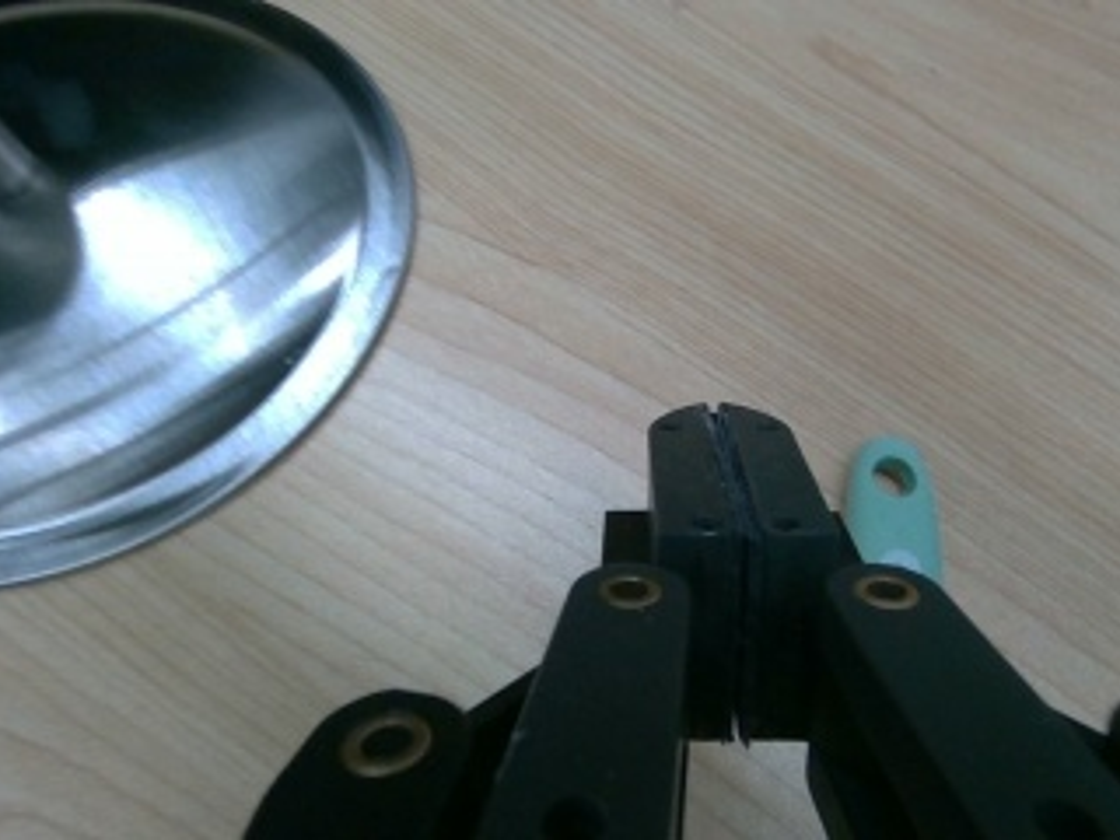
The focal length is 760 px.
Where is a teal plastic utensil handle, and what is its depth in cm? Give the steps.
Location: (890, 495)
Edge pixels: (845, 509), (936, 509)
Span in the image = 936 - 845 = 91 px
Physical span: about 1.7 cm
Depth = focal length * physical span / span in the image = 760 * 1.7 / 91 = 14.2 cm
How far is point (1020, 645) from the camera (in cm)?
13.4
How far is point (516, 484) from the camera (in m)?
0.14
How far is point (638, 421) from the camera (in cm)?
14.7
